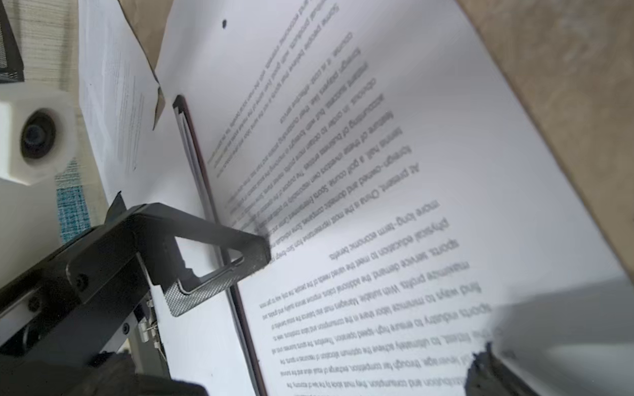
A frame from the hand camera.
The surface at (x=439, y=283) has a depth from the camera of 117 millimeters.
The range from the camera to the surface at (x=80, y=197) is 802 millimeters.
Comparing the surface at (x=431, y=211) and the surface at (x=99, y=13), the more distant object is the surface at (x=99, y=13).
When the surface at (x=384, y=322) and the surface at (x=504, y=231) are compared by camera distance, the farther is the surface at (x=384, y=322).
